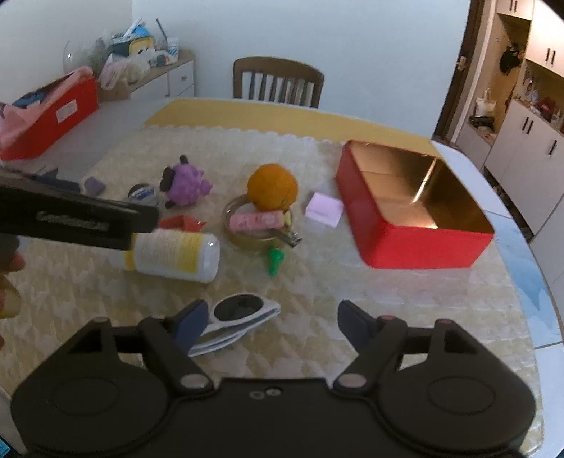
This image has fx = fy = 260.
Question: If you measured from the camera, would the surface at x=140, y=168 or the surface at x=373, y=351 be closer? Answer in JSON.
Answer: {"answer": "surface at x=373, y=351"}

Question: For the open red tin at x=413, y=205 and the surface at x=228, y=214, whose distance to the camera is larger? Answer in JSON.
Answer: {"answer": "open red tin at x=413, y=205"}

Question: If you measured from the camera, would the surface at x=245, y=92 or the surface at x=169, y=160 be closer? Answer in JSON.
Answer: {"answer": "surface at x=169, y=160"}

